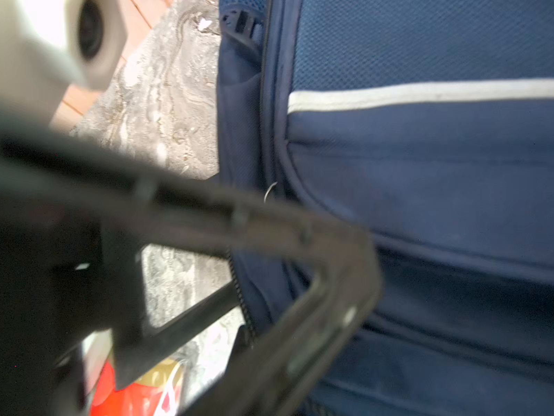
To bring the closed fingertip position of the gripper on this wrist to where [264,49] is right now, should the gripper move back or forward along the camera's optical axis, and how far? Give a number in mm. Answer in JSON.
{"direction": "forward", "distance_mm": 31}

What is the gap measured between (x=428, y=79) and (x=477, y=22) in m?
0.023

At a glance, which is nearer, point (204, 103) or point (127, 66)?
point (204, 103)

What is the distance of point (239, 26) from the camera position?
0.139m

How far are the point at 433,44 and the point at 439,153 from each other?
0.039 m

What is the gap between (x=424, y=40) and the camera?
8.9 centimetres

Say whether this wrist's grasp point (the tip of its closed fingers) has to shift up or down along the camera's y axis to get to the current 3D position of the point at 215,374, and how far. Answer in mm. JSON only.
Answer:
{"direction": "down", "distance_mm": 56}

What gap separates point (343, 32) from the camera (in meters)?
0.102

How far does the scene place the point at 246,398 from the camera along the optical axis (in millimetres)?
40

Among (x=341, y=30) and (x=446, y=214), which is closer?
(x=446, y=214)

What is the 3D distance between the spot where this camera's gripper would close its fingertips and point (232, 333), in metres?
0.075

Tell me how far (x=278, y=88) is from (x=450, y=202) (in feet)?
0.266

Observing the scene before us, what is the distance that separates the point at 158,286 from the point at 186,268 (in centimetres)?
2.9

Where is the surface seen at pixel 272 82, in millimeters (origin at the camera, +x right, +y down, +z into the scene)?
(-3, -59, 116)

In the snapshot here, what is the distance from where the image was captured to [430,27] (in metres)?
0.089

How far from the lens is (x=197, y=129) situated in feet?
0.756

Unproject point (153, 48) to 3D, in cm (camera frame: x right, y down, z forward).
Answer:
(-17.3, -21.0, 30.6)

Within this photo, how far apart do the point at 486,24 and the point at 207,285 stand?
0.623 ft

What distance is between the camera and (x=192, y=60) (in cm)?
27.0

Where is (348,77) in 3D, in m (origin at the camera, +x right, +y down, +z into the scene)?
(0.028, -0.049, 0.095)

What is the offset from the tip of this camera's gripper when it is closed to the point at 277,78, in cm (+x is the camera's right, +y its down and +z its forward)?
(1.1, -10.9, 2.0)

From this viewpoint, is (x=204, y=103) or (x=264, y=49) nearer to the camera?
(x=264, y=49)

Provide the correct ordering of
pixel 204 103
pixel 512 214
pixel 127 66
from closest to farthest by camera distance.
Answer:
pixel 512 214
pixel 204 103
pixel 127 66

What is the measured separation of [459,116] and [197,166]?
19.2cm

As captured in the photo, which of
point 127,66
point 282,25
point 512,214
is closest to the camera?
point 512,214

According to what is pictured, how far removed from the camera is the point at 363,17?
0.101 meters

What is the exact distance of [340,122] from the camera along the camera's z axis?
9.1 cm
